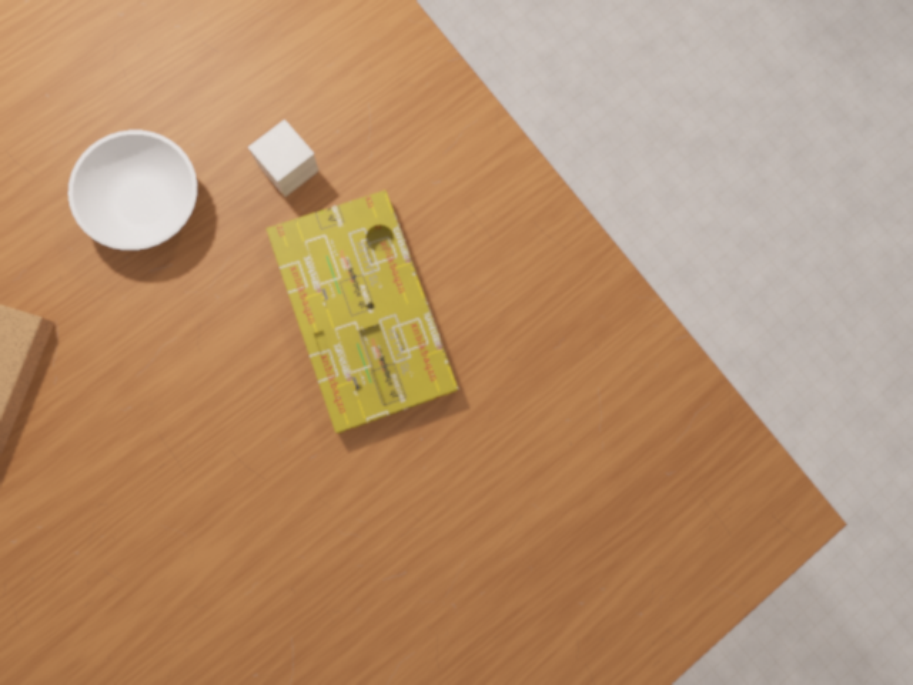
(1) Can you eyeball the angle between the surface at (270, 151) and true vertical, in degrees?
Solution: 90
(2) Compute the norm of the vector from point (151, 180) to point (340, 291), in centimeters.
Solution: 20.0
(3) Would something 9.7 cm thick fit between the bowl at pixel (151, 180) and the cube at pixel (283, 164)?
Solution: no
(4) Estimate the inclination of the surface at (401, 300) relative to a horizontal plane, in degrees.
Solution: 0
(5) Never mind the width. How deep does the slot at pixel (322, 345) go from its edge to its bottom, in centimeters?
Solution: 0.4
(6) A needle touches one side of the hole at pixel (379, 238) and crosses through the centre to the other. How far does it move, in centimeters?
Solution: 2.5
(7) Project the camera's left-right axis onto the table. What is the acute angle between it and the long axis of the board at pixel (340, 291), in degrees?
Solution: 70
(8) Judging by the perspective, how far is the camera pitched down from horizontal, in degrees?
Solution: 81
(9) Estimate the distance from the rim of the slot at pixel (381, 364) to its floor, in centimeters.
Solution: 0.6
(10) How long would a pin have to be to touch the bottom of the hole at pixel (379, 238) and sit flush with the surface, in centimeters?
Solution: 1.5
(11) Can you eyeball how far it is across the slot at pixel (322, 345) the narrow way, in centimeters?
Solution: 0.9
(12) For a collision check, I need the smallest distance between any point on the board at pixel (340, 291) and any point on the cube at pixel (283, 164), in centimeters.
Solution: 2.9
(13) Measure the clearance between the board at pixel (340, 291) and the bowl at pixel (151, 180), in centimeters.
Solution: 6.2
